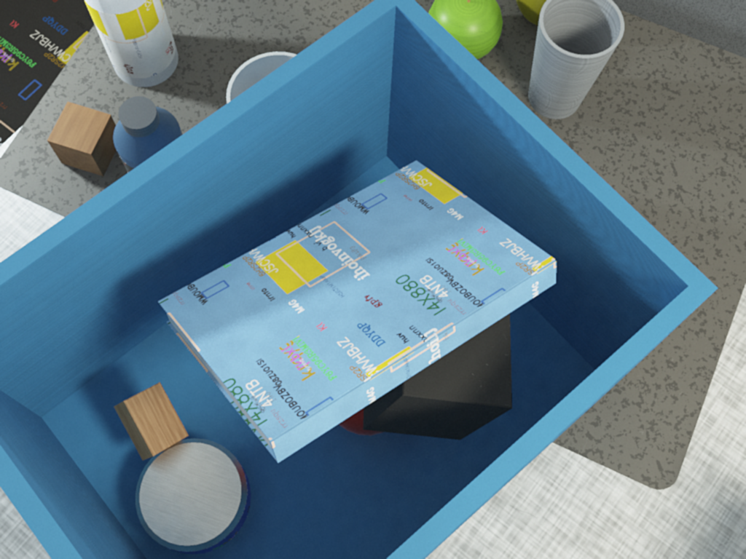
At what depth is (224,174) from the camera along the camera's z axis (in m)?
0.648

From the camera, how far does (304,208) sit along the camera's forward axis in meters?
0.798

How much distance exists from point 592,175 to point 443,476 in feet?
0.924

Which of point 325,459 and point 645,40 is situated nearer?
point 325,459

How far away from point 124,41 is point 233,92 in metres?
0.116

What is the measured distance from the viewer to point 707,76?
878 millimetres

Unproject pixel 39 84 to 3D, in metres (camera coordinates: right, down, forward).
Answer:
(-0.613, -0.360, 1.678)

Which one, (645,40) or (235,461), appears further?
(645,40)

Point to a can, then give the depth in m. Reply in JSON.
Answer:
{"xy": [193, 496], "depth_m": 0.691}

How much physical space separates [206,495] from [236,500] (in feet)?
0.076

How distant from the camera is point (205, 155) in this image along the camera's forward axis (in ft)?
1.999

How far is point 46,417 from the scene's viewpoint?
74.6 centimetres

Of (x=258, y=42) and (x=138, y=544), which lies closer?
(x=138, y=544)

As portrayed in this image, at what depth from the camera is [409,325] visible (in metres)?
0.556

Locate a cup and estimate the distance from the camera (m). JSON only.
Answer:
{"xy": [564, 69], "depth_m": 0.771}

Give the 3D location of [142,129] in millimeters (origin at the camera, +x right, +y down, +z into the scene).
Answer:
(-182, -118, 720)

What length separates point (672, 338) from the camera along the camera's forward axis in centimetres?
78.2

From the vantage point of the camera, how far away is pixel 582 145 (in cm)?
84.9

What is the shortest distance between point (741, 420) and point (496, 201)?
0.920 ft
